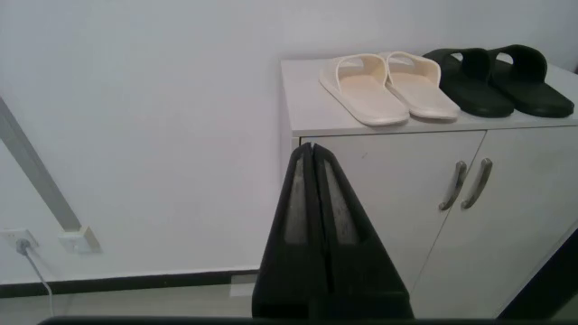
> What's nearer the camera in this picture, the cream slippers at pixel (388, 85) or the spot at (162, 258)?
The cream slippers at pixel (388, 85) is in front.
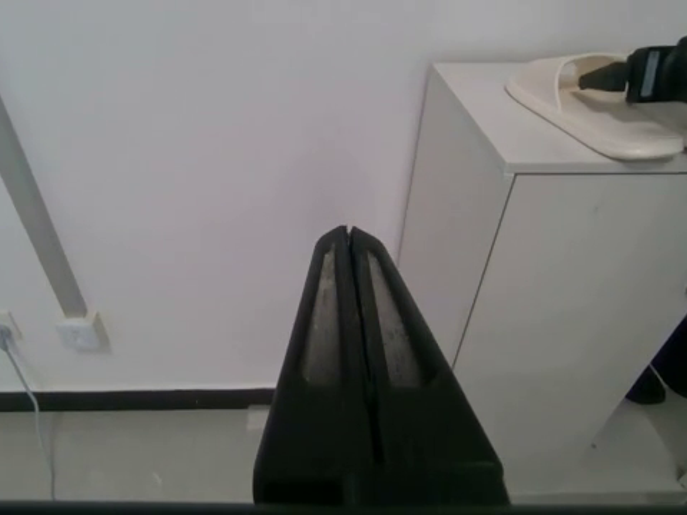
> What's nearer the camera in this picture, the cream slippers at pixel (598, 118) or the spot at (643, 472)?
The cream slippers at pixel (598, 118) is in front.
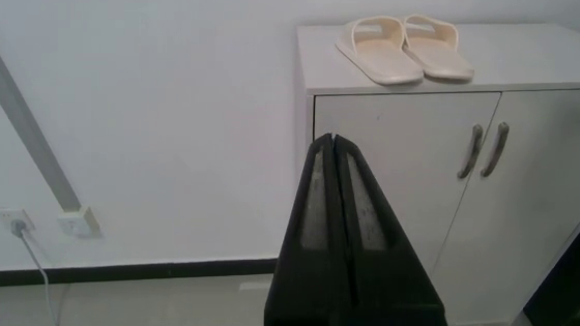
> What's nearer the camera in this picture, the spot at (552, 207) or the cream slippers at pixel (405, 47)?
The cream slippers at pixel (405, 47) is in front.
